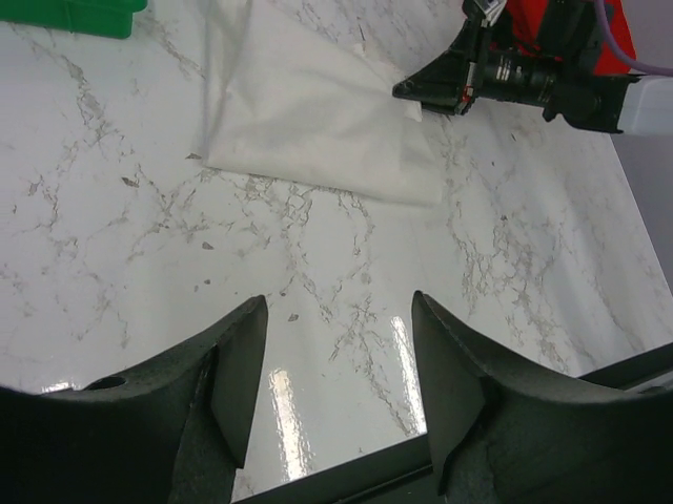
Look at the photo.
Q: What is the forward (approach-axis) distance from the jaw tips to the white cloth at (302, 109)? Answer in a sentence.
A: The fingertips would come level with the white cloth after a forward move of 34.7 cm.
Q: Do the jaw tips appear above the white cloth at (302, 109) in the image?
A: No.
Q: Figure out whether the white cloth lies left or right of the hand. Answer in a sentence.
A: With the gripper as reference, the white cloth sits to the left.
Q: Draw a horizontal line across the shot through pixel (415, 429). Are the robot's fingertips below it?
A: No.
